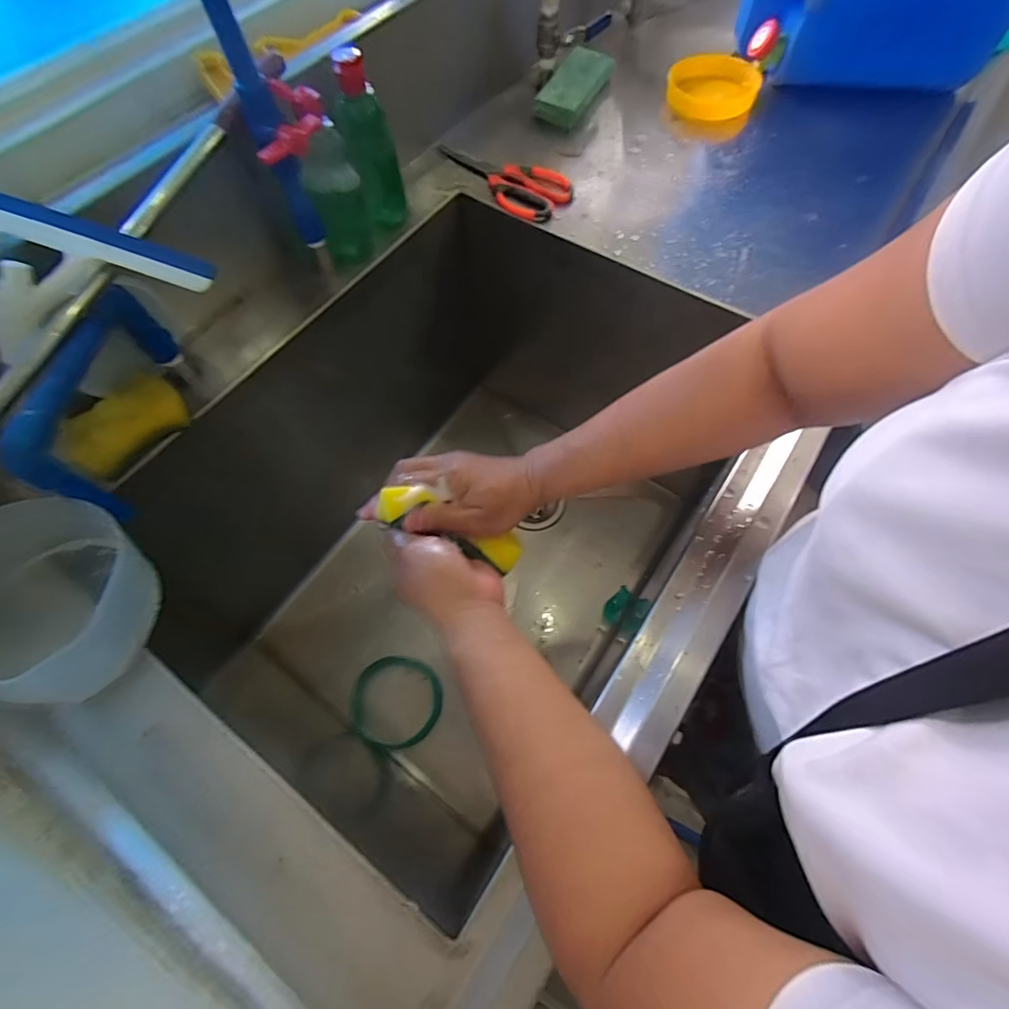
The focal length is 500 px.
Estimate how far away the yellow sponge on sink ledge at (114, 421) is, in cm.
46.9
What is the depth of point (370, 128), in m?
0.517
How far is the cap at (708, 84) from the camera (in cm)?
70.7
